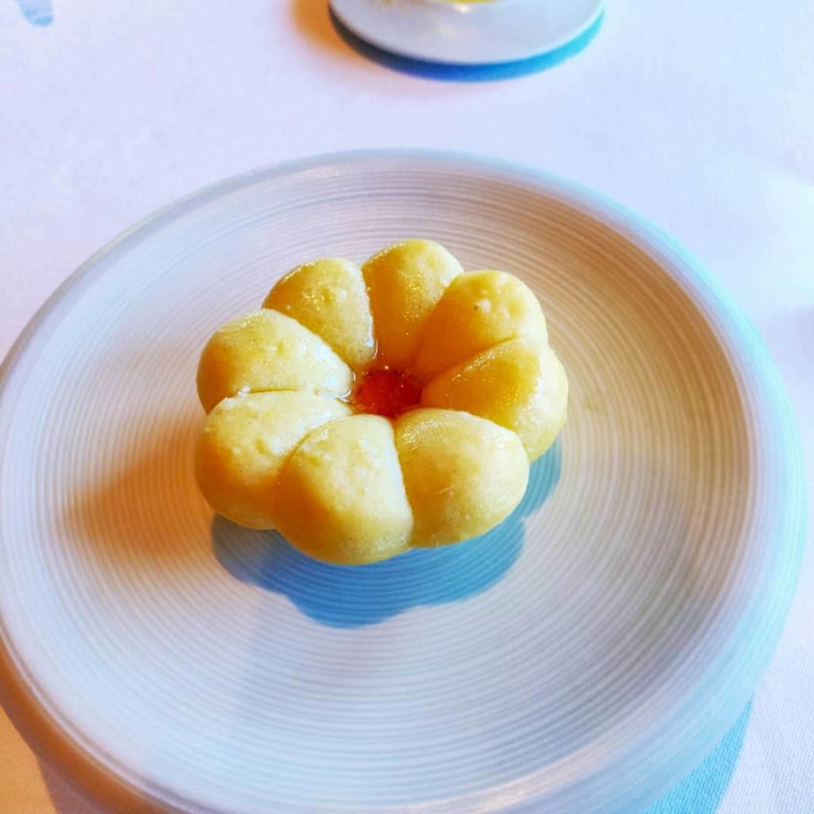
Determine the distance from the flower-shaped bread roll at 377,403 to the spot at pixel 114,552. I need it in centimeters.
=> 6.9
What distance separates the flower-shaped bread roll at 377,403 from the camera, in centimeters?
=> 29.0
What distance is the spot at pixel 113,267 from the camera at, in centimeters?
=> 32.0
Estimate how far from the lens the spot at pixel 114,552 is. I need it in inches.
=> 10.9
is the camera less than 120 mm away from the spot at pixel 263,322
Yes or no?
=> no
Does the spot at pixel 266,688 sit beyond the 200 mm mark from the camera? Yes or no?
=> yes
